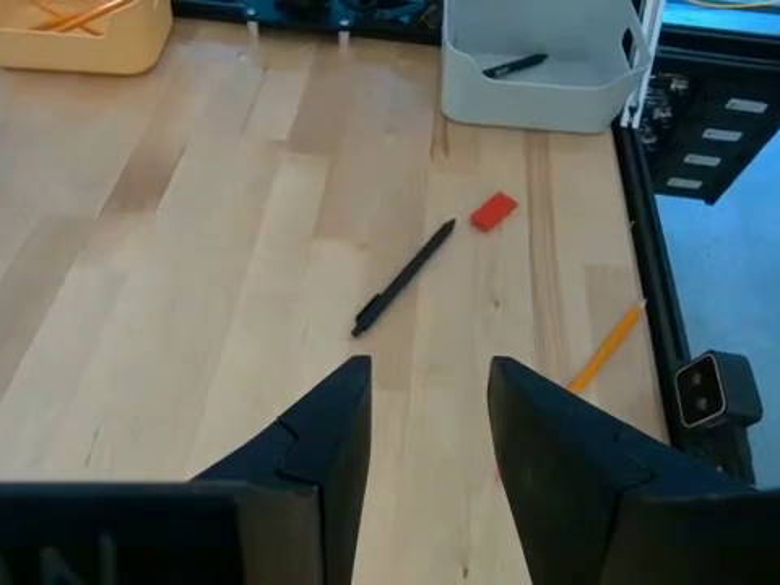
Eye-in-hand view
Input: What distance is the red eraser at (491, 208) from the robot's fingertips? I need it in mm. Number only.
Output: 395
Input: Can you confirm the jaws are lined up with the black pen at (402, 281) to within 34 mm?
Output: No.
Input: Along the approach axis, how far is the black pen at (402, 281) ahead of the jaws? I need it in mm. Number only.
Output: 314
